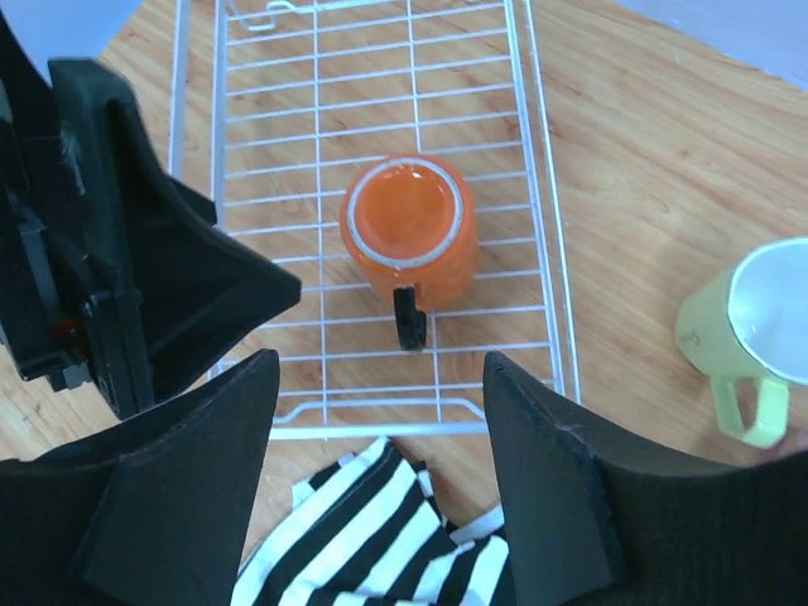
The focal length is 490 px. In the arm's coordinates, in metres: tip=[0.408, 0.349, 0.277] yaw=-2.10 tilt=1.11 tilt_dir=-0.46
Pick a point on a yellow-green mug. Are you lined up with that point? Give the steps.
Yellow-green mug: pixel (748, 299)
Spot straight below the gripper: (437, 399)
Gap right in the image: about 0.231 m
Gap up in the image: about 0.069 m
Image right, in the arm's axes = (cos(yaw), sin(yaw)) = (cos(-2.10), sin(-2.10)) = (-0.505, -0.863)
Image up, in the arm's axes = (-sin(yaw), cos(yaw)) = (0.863, -0.505)
Move = gap right * image right + gap up * image up = 0.231 * (-0.505, -0.863) + 0.069 * (0.863, -0.505) = (-0.057, -0.234) m
Goal = tip + move = (0.408, 0.349) + (-0.057, -0.234) = (0.351, 0.115) m
Distance to move = sqrt((-0.057)^2 + (-0.234)^2) = 0.241 m
Lined up (within 0.02 m)? 0.241 >= 0.02, so no
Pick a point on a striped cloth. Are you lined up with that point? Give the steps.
Striped cloth: pixel (366, 537)
Spot straight below the gripper: (437, 399)
Gap right in the image: about -0.055 m
Gap up in the image: about -0.104 m
Image right, in the arm's axes = (cos(yaw), sin(yaw)) = (cos(-2.10), sin(-2.10)) = (-0.505, -0.863)
Image up, in the arm's axes = (-sin(yaw), cos(yaw)) = (0.863, -0.505)
Move = gap right * image right + gap up * image up = -0.055 * (-0.505, -0.863) + (-0.104) * (0.863, -0.505) = (-0.062, 0.100) m
Goal = tip + move = (0.408, 0.349) + (-0.062, 0.100) = (0.346, 0.449) m
Distance to move = sqrt((-0.062)^2 + 0.100^2) = 0.118 m
Lined up (within 0.02 m)? 0.118 >= 0.02, so no
